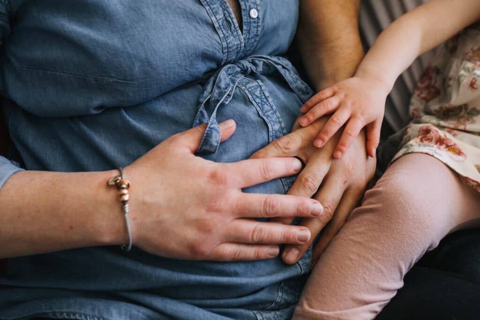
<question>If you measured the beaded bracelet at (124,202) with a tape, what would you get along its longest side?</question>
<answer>about 7.0cm</answer>
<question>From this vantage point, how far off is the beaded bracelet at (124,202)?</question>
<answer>about 45.3cm</answer>
